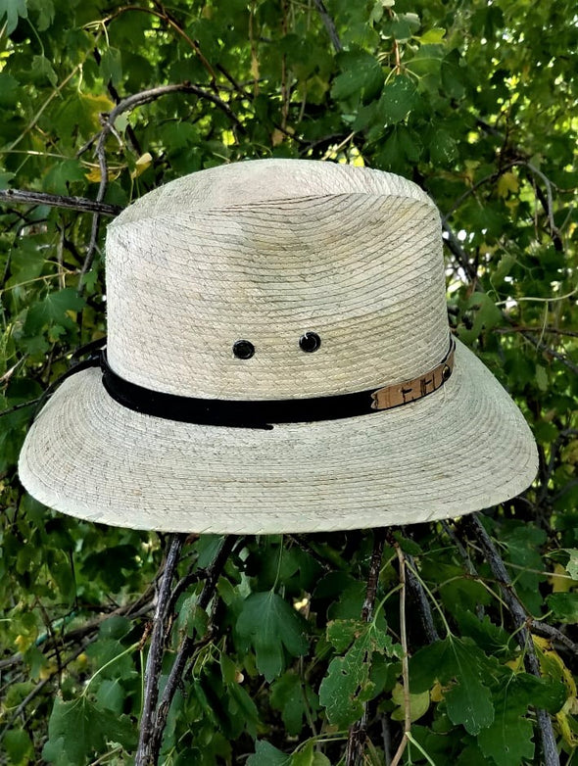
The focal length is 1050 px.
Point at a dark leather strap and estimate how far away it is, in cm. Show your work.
Position in the image: (268, 408)
Edge pixels: (119, 403), (442, 385)
Size in pixels = sqrt((442 - 119)^2 + (403 - 385)^2) = 324 px
Physical size ≈ 19.3 cm
Depth = focal length * physical size / size in pixels = 1050 * 19.3 / 324 = 62.5 cm
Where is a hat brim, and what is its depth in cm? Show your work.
Position in the image: (281, 463)
Edge pixels: (19, 471), (536, 455)
Size in pixels = sqrt((536 - 19)^2 + (471 - 455)^2) = 517 px
Physical size ≈ 29.7 cm
Depth = focal length * physical size / size in pixels = 1050 * 29.7 / 517 = 60.3 cm
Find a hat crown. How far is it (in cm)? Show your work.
Position in the image: (277, 283)
Edge pixels: (107, 292), (442, 271)
Size in pixels = sqrt((442 - 107)^2 + (292 - 271)^2) = 336 px
Physical size ≈ 19.8 cm
Depth = focal length * physical size / size in pixels = 1050 * 19.8 / 336 = 61.9 cm
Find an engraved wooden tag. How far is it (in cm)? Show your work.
Position in the image: (414, 385)
Edge pixels: (372, 408), (453, 363)
Size in pixels = sqrt((453 - 372)^2 + (408 - 363)^2) = 93 px
Physical size ≈ 5.6 cm
Depth = focal length * physical size / size in pixels = 1050 * 5.6 / 93 = 63.2 cm
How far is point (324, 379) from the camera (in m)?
0.624
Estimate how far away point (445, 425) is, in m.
0.638
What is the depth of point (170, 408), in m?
0.633
